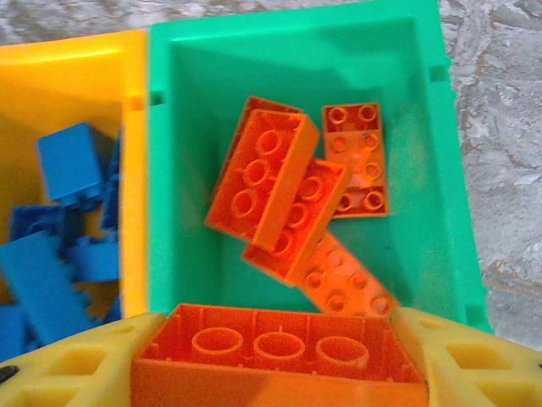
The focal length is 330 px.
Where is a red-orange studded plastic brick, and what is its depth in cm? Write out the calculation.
Position in the image: (252, 201)
Opposite edges: (239, 237), (288, 112)
Size in pixels = √((288 - 239)² + (237 - 112)²) = 134 px
Physical size ≈ 6.5 cm
Depth = focal length · physical size / size in pixels = 330 · 6.5 / 134 = 16.0 cm
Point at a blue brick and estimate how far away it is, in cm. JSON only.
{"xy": [35, 275], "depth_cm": 15.8}
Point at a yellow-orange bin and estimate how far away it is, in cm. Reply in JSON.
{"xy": [66, 82], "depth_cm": 15.6}
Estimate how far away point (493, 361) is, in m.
0.070
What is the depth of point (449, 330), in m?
0.076
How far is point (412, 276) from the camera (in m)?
0.154
